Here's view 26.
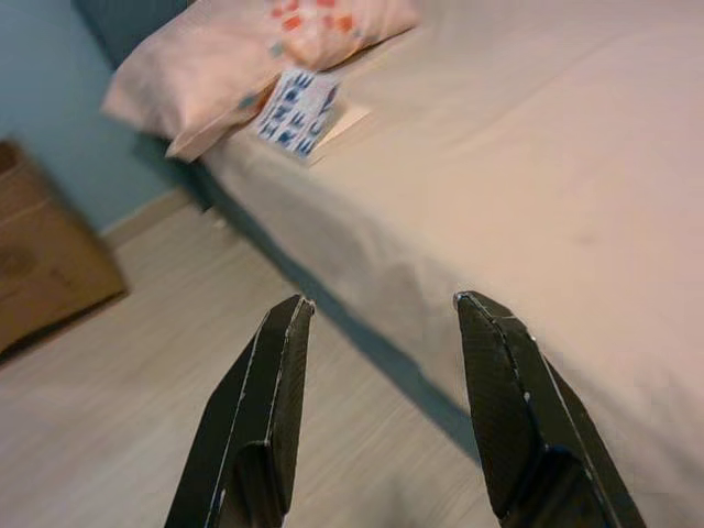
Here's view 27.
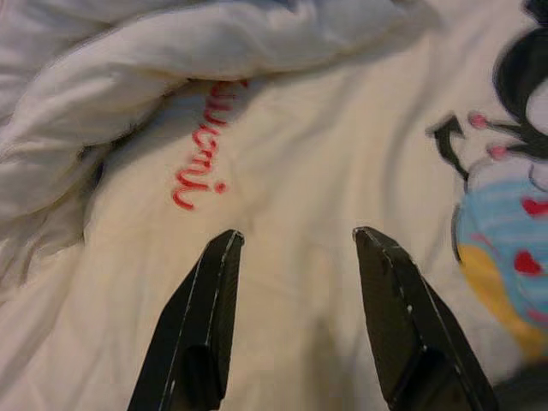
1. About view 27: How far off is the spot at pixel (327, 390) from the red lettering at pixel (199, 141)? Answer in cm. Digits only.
17.7
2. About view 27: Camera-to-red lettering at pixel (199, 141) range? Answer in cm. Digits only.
25.2
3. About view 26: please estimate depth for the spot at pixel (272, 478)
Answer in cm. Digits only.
7.3
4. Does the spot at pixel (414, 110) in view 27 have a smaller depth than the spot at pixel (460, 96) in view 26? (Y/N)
Y
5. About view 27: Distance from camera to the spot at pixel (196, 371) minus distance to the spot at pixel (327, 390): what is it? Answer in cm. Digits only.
-9.9
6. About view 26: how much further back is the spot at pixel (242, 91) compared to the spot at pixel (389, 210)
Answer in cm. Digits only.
22.7
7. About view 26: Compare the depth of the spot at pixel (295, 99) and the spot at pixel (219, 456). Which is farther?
spot at pixel (295, 99)
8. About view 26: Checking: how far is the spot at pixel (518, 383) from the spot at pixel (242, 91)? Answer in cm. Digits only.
84.8
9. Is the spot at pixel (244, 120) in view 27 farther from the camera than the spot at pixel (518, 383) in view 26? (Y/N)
Y
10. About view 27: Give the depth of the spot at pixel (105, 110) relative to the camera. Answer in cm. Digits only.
22.9
